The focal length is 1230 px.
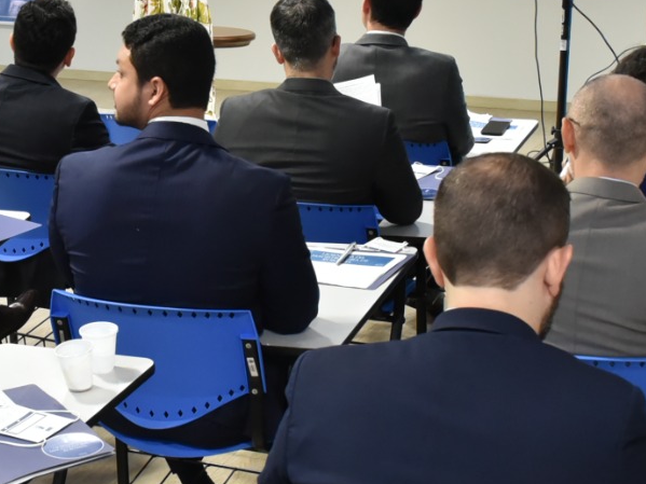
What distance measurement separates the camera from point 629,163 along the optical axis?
264 centimetres

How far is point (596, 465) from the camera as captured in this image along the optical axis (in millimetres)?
1508

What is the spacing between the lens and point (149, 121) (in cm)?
286

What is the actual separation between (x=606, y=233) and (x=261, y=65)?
7.66 meters

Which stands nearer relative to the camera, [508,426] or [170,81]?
[508,426]

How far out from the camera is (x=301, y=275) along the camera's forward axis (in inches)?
106

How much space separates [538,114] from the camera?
946cm

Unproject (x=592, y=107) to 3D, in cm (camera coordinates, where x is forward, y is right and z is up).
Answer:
(270, 58, 29)

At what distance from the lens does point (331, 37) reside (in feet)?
12.0

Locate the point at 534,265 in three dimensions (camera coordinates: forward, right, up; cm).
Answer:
(166, 28, -3)

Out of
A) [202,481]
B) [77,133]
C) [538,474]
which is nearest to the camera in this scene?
[538,474]

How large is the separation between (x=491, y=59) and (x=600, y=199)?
22.9 feet

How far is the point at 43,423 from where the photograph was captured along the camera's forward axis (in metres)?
2.15

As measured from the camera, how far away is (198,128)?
2.72 m

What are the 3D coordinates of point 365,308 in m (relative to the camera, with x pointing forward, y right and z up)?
(2.85, 0.09, -0.15)

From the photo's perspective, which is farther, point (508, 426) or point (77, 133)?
point (77, 133)

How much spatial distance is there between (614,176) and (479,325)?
117cm

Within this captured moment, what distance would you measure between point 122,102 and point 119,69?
14 centimetres

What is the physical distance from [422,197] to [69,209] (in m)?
1.28

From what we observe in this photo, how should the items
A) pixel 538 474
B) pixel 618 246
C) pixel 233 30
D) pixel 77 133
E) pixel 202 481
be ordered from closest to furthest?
pixel 538 474
pixel 618 246
pixel 202 481
pixel 77 133
pixel 233 30

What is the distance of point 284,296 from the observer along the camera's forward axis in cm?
269

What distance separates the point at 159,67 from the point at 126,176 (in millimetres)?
298

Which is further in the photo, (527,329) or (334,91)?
(334,91)
